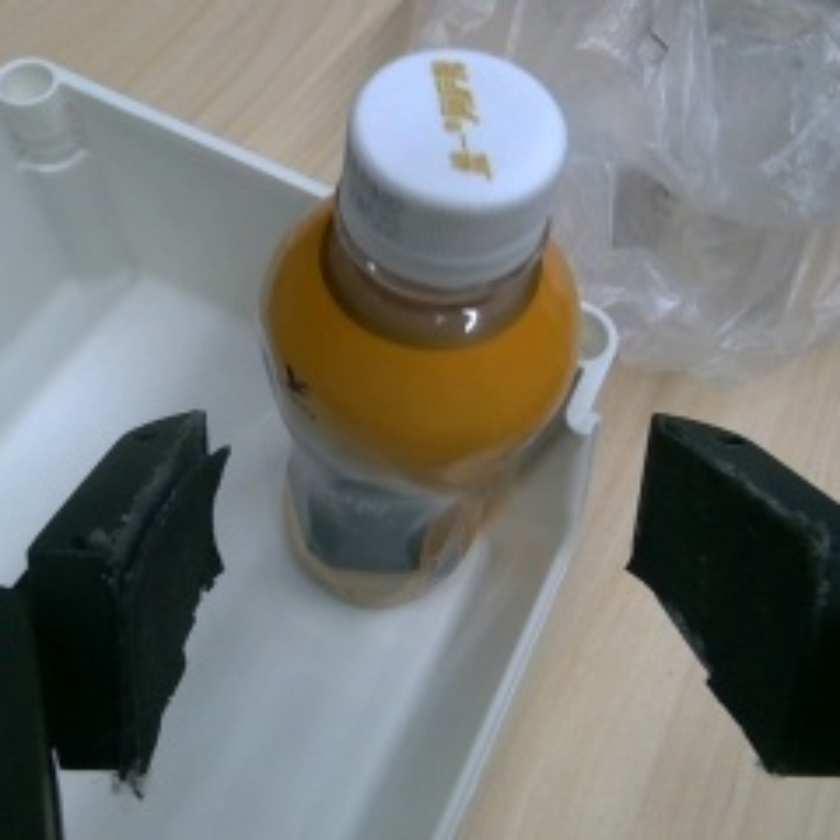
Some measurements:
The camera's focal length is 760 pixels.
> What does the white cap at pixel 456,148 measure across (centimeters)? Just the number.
2.7
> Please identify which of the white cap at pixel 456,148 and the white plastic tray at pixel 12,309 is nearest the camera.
white cap
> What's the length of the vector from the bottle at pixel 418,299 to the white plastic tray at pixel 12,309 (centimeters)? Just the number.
20.1
